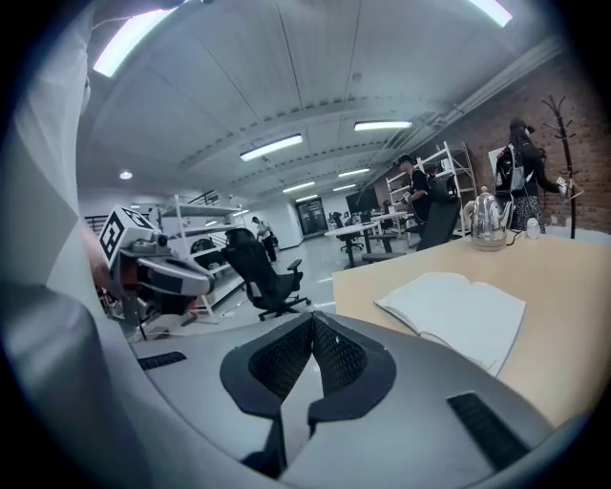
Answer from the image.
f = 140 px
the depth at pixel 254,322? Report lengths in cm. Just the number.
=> 154
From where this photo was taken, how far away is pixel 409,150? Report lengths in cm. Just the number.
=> 362
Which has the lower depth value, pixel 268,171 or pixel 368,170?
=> pixel 268,171
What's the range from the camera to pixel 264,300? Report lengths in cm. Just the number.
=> 121
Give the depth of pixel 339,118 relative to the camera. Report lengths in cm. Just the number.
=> 222
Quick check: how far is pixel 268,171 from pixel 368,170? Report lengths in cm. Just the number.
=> 362
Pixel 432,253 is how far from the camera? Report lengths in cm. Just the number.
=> 49
